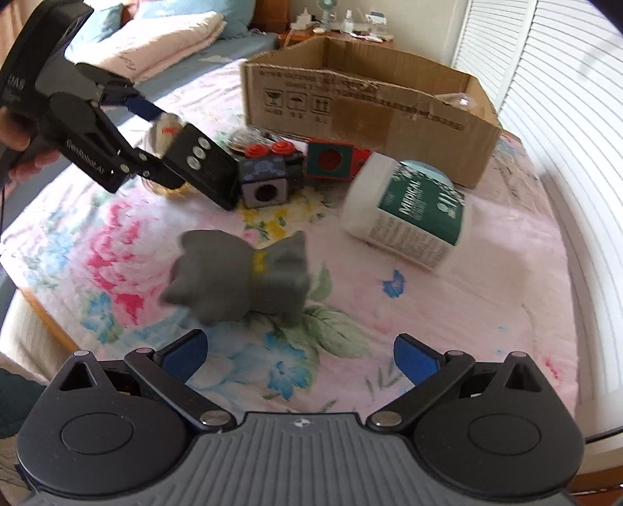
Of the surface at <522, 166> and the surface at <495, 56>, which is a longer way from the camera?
The surface at <495, 56>
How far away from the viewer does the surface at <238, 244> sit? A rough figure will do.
Around 14 centimeters
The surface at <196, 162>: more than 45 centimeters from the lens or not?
No
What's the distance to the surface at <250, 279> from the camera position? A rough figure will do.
Around 14 centimeters
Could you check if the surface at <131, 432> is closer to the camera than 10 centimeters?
Yes
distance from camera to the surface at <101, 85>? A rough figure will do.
Around 16 centimeters
